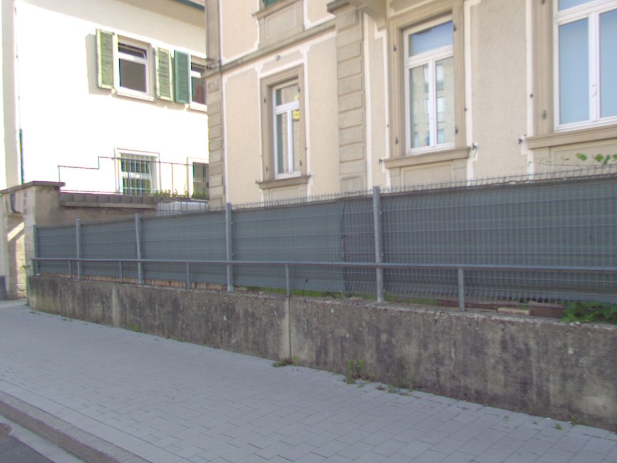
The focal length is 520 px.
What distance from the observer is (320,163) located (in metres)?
10.3

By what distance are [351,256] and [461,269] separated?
132cm

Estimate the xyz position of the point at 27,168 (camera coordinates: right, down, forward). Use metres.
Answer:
(-7.58, -1.64, 14.91)

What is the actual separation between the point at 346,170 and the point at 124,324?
176 inches

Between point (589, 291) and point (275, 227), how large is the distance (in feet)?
11.8

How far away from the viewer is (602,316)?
3.58 meters

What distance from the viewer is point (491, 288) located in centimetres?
431

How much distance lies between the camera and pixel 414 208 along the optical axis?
4830 mm

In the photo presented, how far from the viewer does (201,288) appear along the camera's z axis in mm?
7132

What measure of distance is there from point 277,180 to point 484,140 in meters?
4.97

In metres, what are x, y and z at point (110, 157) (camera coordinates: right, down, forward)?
(-5.04, -1.83, 13.96)

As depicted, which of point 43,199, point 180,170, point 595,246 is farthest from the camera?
point 180,170

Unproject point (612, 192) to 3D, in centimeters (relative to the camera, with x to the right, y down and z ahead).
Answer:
(217, -28, 360)

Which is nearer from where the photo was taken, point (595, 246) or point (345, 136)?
point (595, 246)

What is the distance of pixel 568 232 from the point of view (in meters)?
3.81

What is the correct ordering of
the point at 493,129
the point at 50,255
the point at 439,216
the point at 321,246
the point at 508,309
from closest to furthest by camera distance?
the point at 508,309 < the point at 439,216 < the point at 321,246 < the point at 493,129 < the point at 50,255

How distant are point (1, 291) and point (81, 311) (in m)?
5.64

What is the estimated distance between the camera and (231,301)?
21.7 ft

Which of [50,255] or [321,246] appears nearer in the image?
[321,246]

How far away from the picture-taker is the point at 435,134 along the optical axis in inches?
319

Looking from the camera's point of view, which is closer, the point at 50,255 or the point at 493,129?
the point at 493,129

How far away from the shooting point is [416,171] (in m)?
8.15

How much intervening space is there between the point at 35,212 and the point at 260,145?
5.46 m
